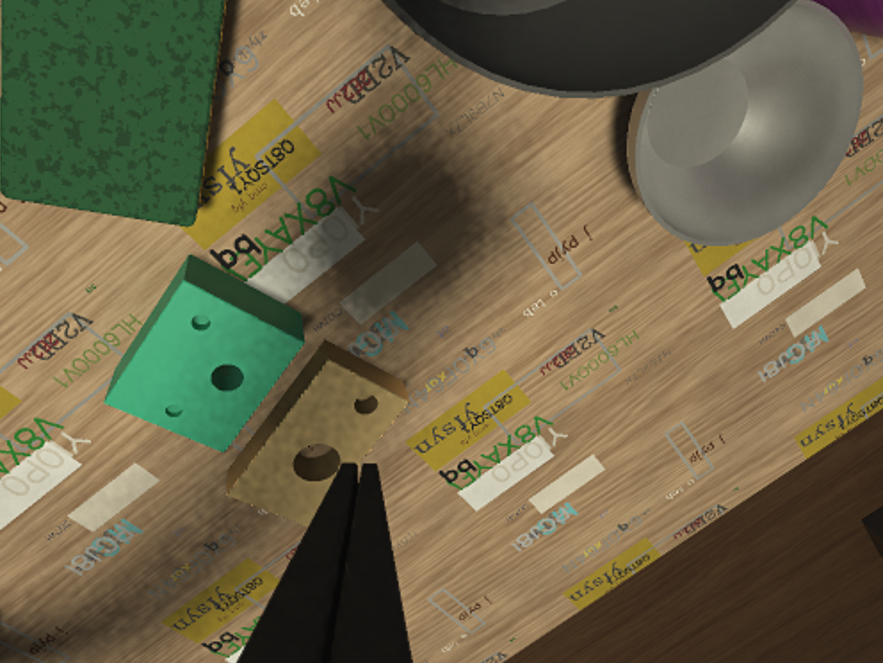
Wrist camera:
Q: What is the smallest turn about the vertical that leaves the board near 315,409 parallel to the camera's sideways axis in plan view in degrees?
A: 51
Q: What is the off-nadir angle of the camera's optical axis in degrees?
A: 33
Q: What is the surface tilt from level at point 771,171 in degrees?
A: 54
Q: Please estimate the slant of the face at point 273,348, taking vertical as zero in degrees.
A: 90
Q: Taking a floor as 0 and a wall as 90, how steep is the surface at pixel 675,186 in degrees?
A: 45
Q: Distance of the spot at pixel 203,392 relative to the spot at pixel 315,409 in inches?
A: 2
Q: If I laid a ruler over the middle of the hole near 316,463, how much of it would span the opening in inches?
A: 1
